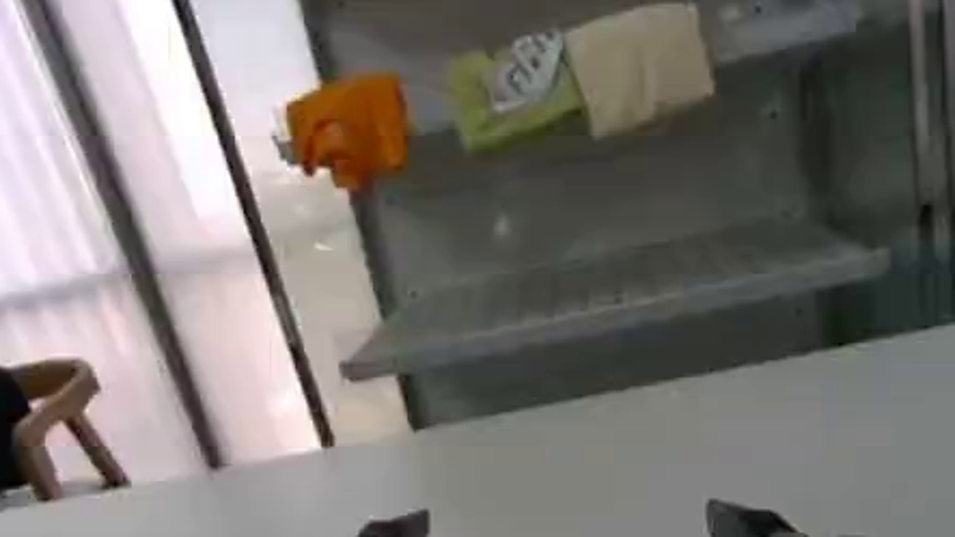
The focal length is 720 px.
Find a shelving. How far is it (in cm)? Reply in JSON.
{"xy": [505, 313], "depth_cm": 126.0}
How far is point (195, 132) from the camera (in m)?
1.728
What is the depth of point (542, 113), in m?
1.063
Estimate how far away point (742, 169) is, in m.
1.440
